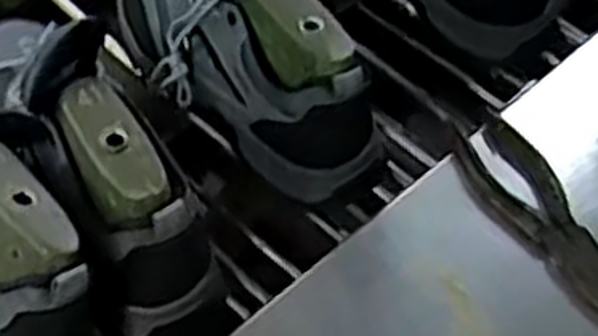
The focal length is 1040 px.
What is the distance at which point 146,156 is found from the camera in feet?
2.063

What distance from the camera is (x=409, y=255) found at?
2.289 ft

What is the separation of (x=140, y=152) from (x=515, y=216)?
0.260 m

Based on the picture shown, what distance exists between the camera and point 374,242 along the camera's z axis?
2.303ft

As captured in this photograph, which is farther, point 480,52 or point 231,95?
point 480,52

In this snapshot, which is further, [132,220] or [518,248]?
[518,248]

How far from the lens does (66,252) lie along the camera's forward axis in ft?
1.950

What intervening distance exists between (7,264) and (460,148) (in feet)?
1.060

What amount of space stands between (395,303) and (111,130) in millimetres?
213

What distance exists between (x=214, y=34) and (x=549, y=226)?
27.3 centimetres

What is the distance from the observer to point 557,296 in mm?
678

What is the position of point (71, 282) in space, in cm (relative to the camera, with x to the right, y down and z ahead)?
(-12.8, 6.4, 59.2)

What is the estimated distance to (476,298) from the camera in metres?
0.680

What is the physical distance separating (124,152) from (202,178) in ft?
2.251

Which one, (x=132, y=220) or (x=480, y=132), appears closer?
(x=132, y=220)

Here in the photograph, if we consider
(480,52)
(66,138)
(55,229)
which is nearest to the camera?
(55,229)

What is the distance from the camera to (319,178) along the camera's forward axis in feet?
2.463

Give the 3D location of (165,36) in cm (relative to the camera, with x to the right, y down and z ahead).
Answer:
(-10.1, -10.0, 79.3)

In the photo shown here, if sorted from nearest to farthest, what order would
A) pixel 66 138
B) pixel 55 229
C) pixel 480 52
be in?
1. pixel 55 229
2. pixel 66 138
3. pixel 480 52

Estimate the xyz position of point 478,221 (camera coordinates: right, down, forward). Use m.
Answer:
(0.124, 0.037, 0.716)

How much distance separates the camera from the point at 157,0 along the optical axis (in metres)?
0.809

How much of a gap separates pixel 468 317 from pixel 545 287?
0.056 metres

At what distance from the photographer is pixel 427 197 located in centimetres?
72.3
